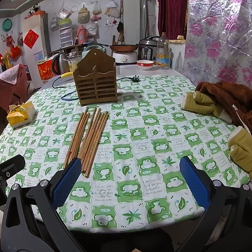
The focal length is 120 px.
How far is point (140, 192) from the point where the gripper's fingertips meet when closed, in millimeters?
110

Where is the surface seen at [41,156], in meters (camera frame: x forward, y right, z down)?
(0.256, -0.227, 0.083)

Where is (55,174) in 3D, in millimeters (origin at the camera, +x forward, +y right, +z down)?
(78, -57, 39)

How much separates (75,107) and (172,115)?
0.346 meters

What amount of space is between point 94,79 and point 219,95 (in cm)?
39.7

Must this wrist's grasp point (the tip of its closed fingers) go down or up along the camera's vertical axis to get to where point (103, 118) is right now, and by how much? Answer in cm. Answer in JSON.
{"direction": "up", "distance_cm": 5.7}

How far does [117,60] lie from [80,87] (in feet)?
2.159

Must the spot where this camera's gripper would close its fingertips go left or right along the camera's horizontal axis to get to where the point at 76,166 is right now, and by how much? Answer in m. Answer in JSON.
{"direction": "left", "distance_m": 0.053}

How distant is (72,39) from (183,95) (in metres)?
2.240

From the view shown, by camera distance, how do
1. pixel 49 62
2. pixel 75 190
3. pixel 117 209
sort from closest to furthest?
pixel 117 209 < pixel 75 190 < pixel 49 62

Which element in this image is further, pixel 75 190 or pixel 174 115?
pixel 174 115

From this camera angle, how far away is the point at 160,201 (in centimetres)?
17.5

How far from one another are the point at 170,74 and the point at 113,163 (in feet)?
2.196

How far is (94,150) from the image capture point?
0.880 feet

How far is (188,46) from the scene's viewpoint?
0.563 metres

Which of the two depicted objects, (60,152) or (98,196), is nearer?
(98,196)

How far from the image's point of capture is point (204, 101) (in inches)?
13.04

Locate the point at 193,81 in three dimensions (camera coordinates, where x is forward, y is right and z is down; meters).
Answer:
(0.675, 0.456, -0.300)

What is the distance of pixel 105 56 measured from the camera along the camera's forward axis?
1.219 feet

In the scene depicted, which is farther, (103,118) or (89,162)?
(103,118)

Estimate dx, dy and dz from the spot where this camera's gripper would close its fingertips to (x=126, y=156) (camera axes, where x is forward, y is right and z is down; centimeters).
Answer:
(12.8, -0.6, 3.3)

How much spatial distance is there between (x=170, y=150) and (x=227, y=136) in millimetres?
208

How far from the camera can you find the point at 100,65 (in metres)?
0.389

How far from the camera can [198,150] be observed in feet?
0.819

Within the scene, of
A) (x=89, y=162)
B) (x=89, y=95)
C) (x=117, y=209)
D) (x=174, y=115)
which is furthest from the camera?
(x=89, y=95)

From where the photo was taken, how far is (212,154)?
9.21 inches

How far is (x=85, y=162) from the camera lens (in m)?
0.246
